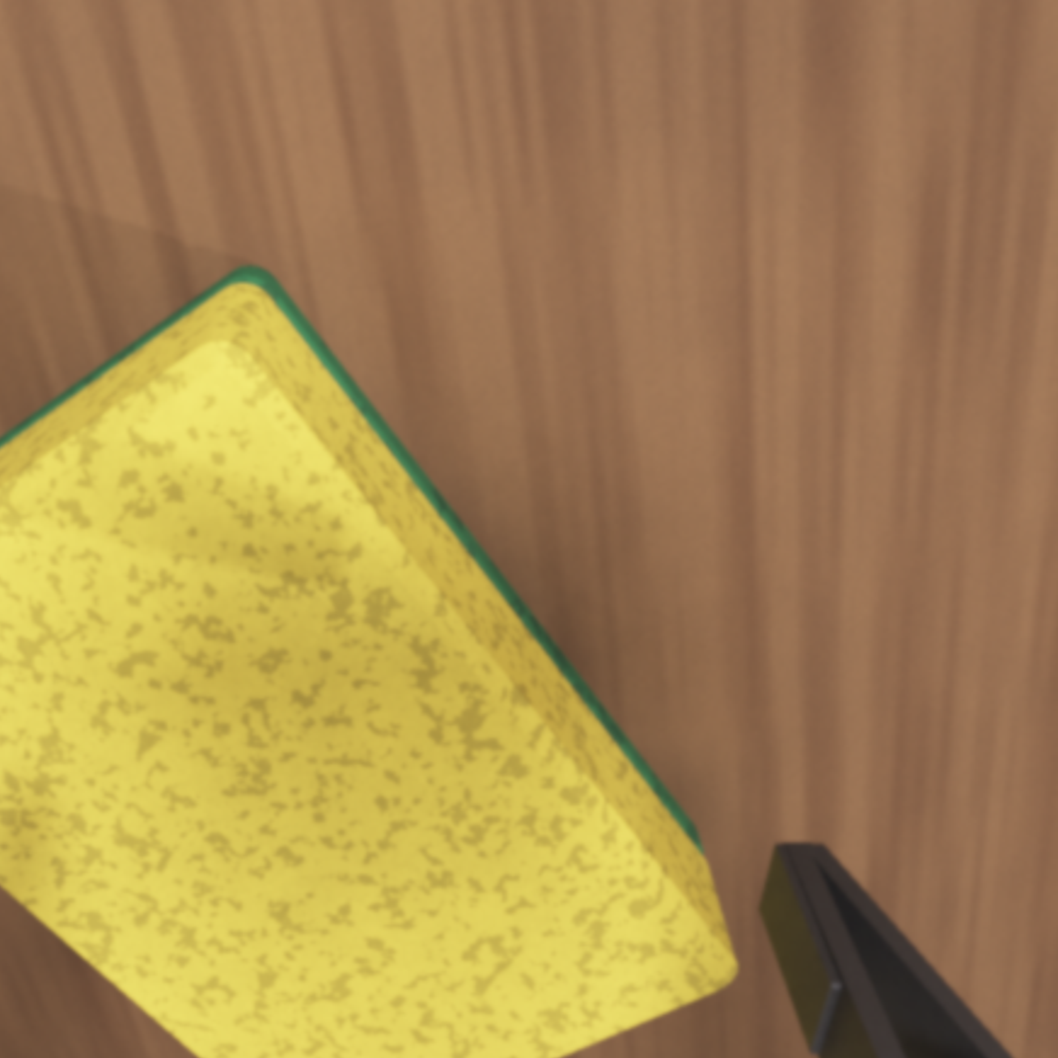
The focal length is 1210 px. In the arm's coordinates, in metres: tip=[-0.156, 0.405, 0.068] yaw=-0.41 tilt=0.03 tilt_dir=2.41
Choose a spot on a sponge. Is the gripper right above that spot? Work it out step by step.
Sponge: pixel (263, 729)
Where the gripper would land: (366, 638)
Gap right in the picture ~ -0.011 m
Gap up in the picture ~ -0.014 m
Picture right, in the arm's axes = (cos(yaw), sin(yaw)) = (cos(-0.41), sin(-0.41)) = (0.917, -0.399)
Picture up, in the arm's axes = (-sin(yaw), cos(yaw)) = (0.399, 0.917)
Move = gap right * picture right + gap up * picture up = -0.011 * (0.917, -0.399) + (-0.014) * (0.399, 0.917) = (-0.016, -0.008) m
Goal = tip + move = (-0.156, 0.405) + (-0.016, -0.008) = (-0.172, 0.397) m
Distance to move = sqrt((-0.016)**2 + (-0.008)**2) = 0.018 m
Lined up (within 0.02 m)? 0.018 < 0.02, so yes
